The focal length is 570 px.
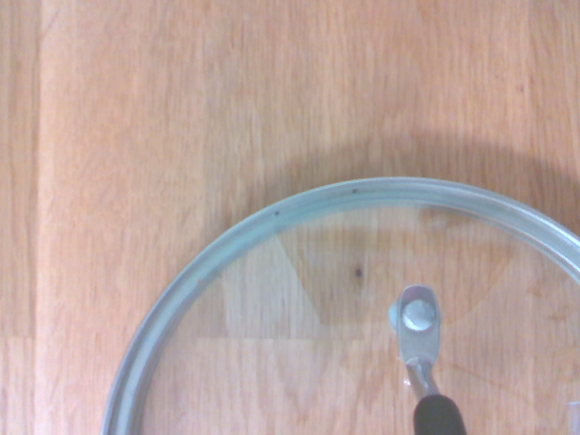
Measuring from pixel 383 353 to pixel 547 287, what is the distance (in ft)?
0.177

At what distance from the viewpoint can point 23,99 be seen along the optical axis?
7.08 inches

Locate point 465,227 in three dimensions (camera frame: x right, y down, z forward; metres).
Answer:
(0.054, 0.003, 0.176)

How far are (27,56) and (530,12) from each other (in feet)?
0.516

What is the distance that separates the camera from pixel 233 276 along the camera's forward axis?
177 millimetres

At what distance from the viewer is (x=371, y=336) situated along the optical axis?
0.177 m

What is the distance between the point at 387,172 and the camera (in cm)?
17.8

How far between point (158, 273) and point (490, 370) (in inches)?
4.19

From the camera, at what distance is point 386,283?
0.177 metres

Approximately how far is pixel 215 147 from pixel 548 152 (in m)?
0.103

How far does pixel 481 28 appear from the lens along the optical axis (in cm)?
17.8

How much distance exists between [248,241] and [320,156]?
35 millimetres

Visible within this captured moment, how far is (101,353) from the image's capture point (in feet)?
0.586

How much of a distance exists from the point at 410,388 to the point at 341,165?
0.235 ft

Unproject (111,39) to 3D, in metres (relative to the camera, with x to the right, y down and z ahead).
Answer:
(-0.056, -0.056, 0.180)

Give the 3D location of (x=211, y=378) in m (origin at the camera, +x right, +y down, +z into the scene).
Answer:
(-0.024, 0.050, 0.177)

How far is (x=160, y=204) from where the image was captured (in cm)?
17.9

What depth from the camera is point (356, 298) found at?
17.7 centimetres
